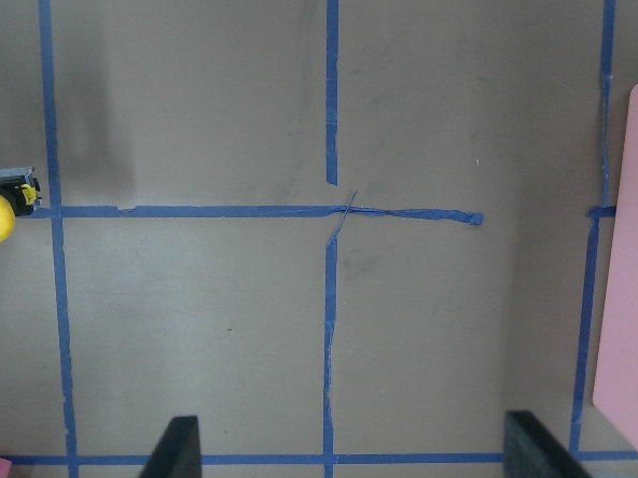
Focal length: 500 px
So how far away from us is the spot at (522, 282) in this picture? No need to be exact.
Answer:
Close to 45 cm.
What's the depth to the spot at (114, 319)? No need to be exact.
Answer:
45 cm, roughly.
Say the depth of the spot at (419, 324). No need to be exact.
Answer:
It's about 46 cm away.
